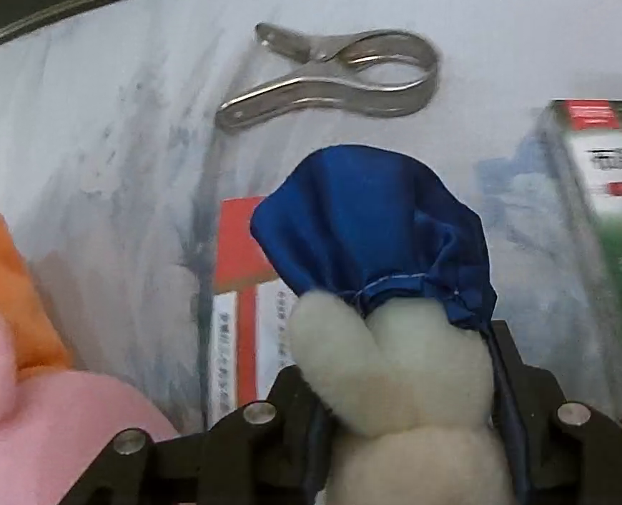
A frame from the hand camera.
In this image, the depth of pixel (x=265, y=307) is roughly 151 mm.
Of pixel (x=287, y=448) and pixel (x=306, y=3), the camera is closer to pixel (x=287, y=448).
Comparing pixel (x=313, y=229) and pixel (x=106, y=332), the more distant object is pixel (x=106, y=332).
Between pixel (x=265, y=307) and pixel (x=269, y=256), the distance is 54 mm.
The image puts pixel (x=453, y=25) at a depth of 218 mm.
From where the picture was taken, pixel (x=269, y=256) is about 100 mm away.
The real-world distance between pixel (x=313, y=229) and pixel (x=287, y=448) is approximately 46 mm.
Measured point to point, pixel (x=106, y=332) and pixel (x=306, y=3) are 219 mm apart.
